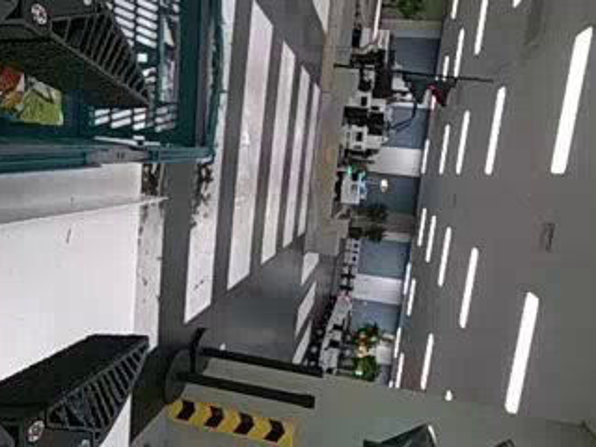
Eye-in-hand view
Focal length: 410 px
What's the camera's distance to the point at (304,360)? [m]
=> 8.8
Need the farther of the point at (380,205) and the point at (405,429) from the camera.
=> point at (380,205)
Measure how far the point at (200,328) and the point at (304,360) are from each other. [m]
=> 6.4
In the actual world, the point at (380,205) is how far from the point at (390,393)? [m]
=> 11.4
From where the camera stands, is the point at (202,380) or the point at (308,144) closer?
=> point at (202,380)
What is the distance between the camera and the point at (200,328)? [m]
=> 2.8
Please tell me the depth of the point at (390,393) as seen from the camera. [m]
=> 2.9
